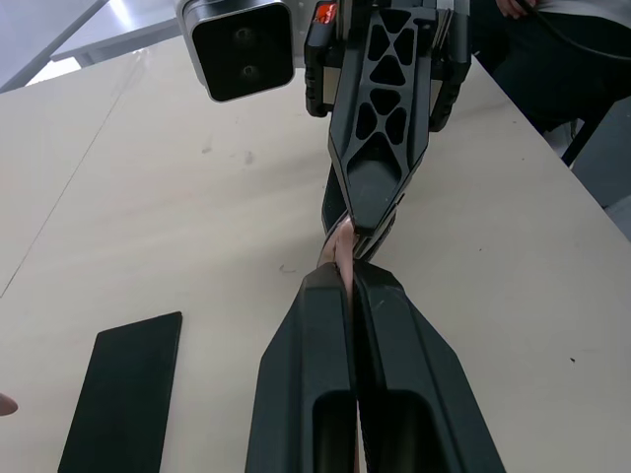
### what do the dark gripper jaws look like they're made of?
they look like they're made of hard black plastic.

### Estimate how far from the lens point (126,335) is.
approx. 9.4 inches

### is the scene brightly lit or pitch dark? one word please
bright

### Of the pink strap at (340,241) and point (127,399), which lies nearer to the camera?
the pink strap at (340,241)

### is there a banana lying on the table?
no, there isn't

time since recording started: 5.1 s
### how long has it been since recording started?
5.1 seconds

